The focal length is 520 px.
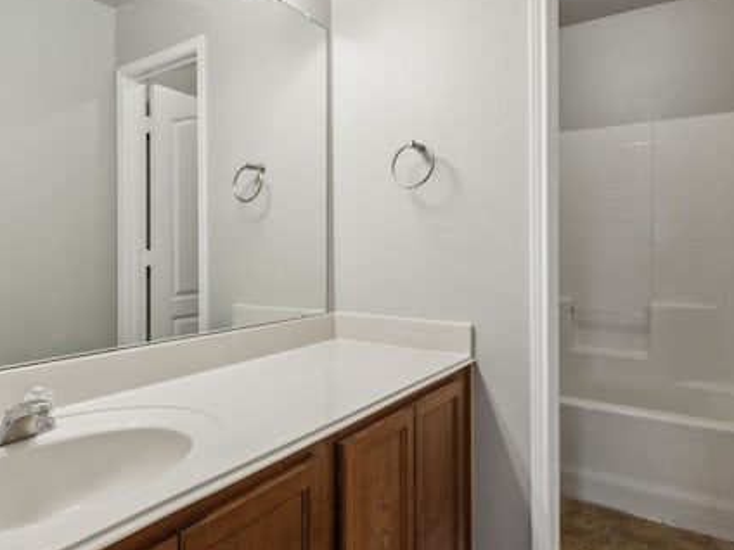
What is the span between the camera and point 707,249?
8.79ft

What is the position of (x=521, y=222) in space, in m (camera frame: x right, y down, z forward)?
(0.46, -0.16, 1.55)

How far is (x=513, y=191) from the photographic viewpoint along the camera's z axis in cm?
156

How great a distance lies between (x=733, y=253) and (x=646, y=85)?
98 centimetres

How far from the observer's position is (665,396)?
9.12 ft

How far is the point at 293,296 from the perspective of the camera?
183 centimetres

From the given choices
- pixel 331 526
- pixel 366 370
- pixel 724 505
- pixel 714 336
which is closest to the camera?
pixel 331 526

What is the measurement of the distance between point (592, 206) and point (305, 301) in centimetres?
192

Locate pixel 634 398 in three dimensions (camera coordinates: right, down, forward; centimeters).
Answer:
(143, 66, 287)

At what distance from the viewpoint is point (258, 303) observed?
171 cm

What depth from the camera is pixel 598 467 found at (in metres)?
2.33

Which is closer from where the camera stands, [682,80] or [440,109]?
[440,109]

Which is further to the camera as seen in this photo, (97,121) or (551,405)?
(551,405)

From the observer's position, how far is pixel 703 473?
2.10 metres

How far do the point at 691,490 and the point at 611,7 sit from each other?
238cm

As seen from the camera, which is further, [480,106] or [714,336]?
[714,336]

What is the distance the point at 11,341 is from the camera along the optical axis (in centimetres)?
109

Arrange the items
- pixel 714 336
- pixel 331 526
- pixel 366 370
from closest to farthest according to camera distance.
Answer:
1. pixel 331 526
2. pixel 366 370
3. pixel 714 336

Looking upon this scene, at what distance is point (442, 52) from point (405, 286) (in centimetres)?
77

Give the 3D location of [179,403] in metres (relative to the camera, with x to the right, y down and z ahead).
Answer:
(-0.42, 0.28, 1.16)

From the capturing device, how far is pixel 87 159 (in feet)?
3.99

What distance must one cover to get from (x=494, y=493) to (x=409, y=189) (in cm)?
99

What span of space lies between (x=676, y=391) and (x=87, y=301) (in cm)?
277
